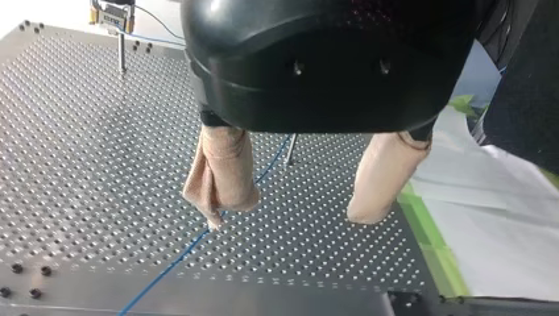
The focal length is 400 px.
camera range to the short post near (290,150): 0.708 m
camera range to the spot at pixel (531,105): 0.930 m
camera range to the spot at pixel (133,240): 0.526 m
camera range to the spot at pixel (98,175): 0.598 m
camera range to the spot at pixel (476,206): 0.766 m
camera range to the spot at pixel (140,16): 1.203 m
